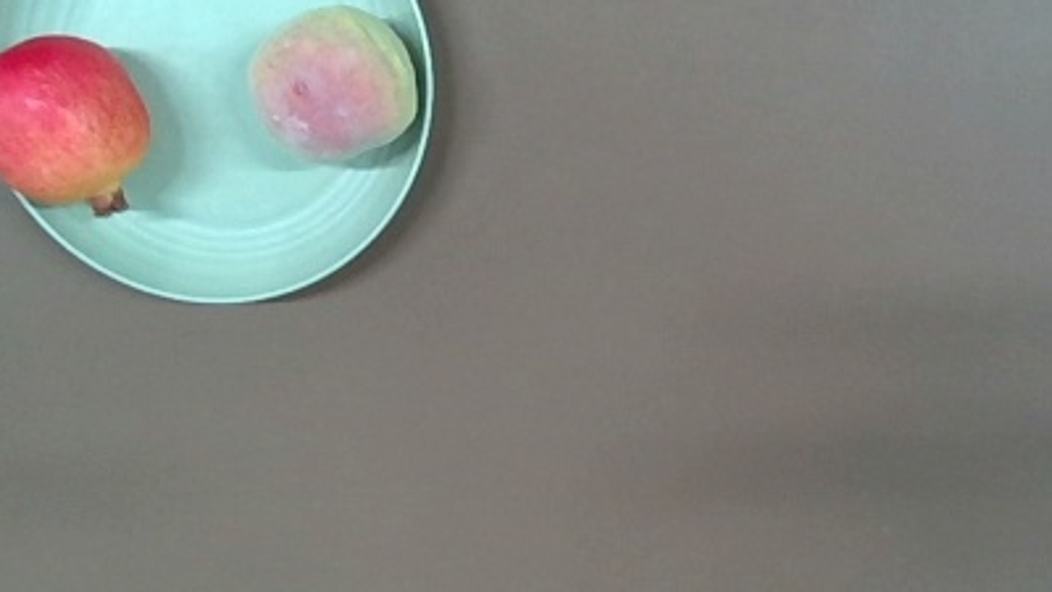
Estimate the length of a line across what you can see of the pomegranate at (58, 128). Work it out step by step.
True span ~ 8.3 cm
Edges: (44, 205), (75, 36)
Span in the image = sqrt((75 - 44)**2 + (205 - 36)**2) = 172 px
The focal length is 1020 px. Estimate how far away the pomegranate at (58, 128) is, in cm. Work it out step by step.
Distance from the camera = focal length * true span / span in the image = 1020 * 8.3 / 172 = 49.2 cm
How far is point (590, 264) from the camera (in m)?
0.555
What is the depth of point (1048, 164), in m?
0.551
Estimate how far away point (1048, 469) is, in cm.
59.2
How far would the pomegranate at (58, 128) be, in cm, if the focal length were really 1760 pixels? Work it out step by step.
Distance from the camera = focal length * true span / span in the image = 1760 * 8.3 / 172 = 84.9 cm
